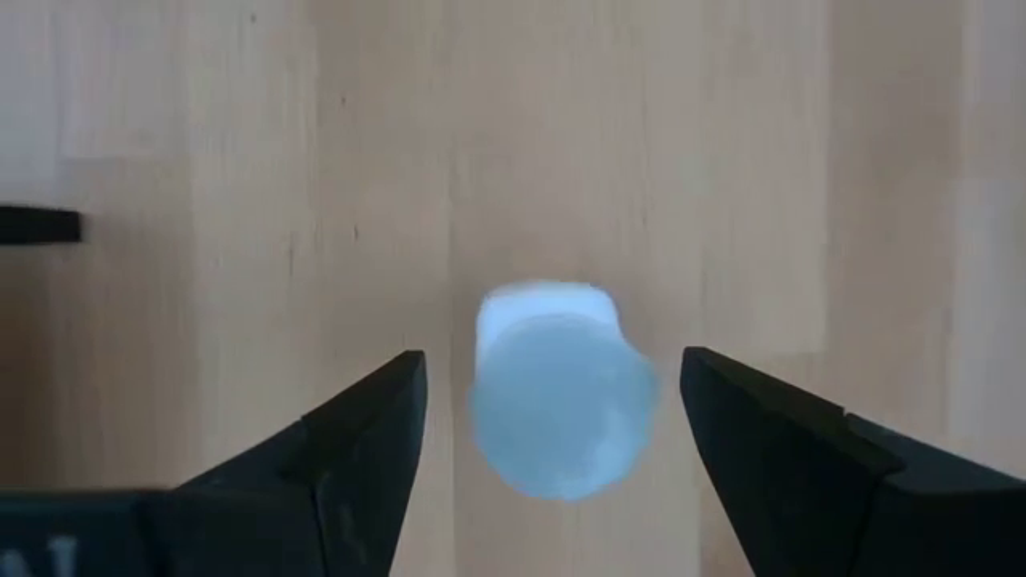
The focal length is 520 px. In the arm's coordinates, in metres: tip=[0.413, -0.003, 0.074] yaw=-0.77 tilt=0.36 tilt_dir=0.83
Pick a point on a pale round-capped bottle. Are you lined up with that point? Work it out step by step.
Pale round-capped bottle: at (561, 393)
Spot straight below the gripper: (564, 375)
Gap right in the image ≈ -0.001 m
Gap up in the image ≈ -0.004 m
Image right, in the arm's axes = (cos(yaw), sin(yaw)) = (cos(-0.77), sin(-0.77)) = (0.718, -0.696)
Image up, in the arm's axes = (-sin(yaw), cos(yaw)) = (0.696, 0.718)
Move = gap right · image right + gap up · image up = -0.001 · (0.718, -0.696) + (-0.004) · (0.696, 0.718) = (-0.004, -0.002) m
Target = tip + move = (0.413, -0.003) + (-0.004, -0.002) = (0.409, -0.005) m
Length of the move = √((-0.004)² + (-0.002)²) = 0.004 m
Lined up (within 0.02 m)? 0.004 < 0.02, so yes
